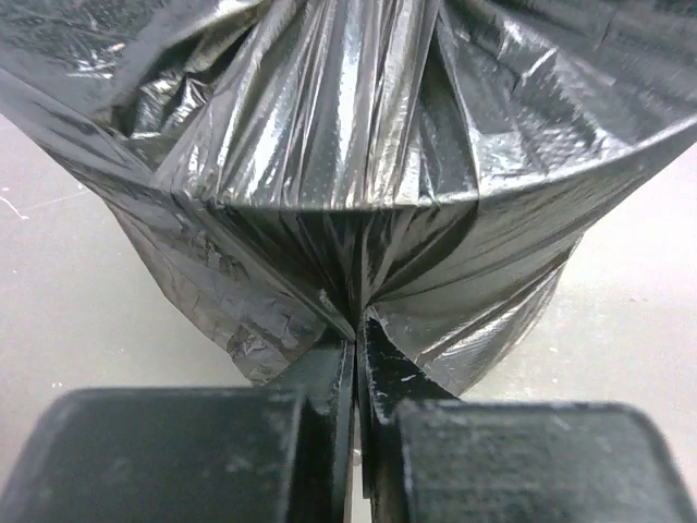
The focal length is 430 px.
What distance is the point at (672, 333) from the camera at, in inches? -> ~11.6 inches
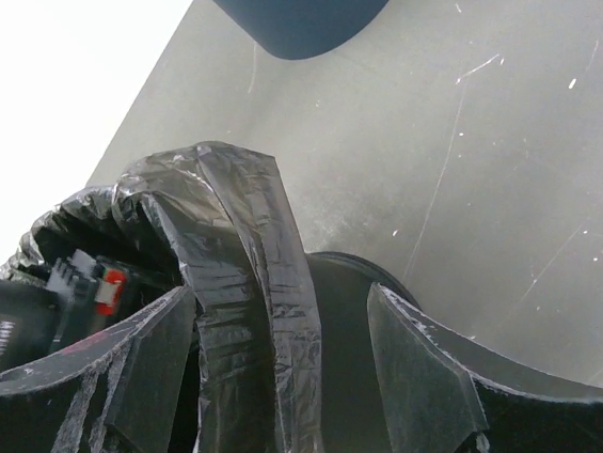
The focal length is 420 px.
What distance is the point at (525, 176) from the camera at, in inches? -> ~13.7 inches
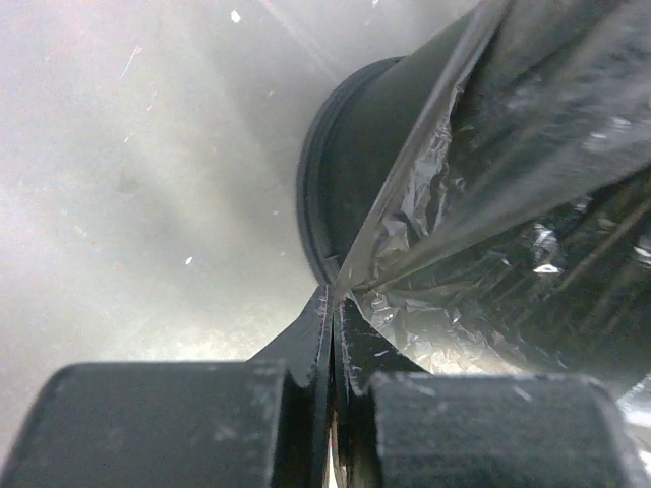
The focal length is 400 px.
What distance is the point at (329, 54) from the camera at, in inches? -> ~11.2 inches
